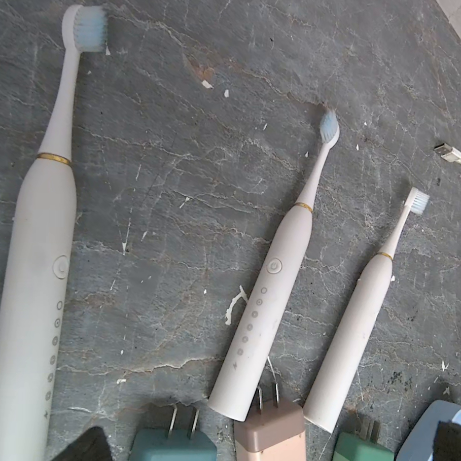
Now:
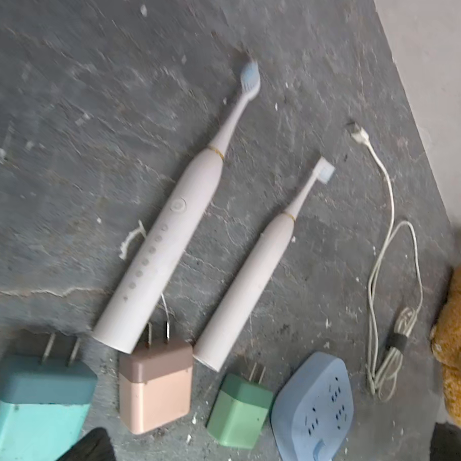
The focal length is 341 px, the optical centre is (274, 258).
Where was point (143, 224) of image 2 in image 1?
[244, 289]
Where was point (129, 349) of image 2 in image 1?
[242, 416]
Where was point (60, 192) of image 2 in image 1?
[171, 271]
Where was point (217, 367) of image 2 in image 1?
[330, 428]
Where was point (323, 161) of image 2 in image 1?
[415, 190]
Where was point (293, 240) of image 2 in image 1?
[393, 279]
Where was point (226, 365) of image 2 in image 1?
[338, 423]
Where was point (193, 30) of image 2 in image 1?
[271, 98]
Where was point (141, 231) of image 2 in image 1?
[242, 295]
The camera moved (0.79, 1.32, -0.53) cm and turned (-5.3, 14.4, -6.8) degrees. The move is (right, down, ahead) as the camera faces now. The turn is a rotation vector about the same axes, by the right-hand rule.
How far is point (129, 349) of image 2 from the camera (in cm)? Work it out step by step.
Match in image 1: (242, 416)
Lens distortion: small, but non-square pixels can throw off triangulation
Depth ≈ 20.0 cm
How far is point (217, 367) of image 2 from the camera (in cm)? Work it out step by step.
Match in image 1: (330, 428)
Lens distortion: small, but non-square pixels can throw off triangulation
Depth ≈ 25.0 cm
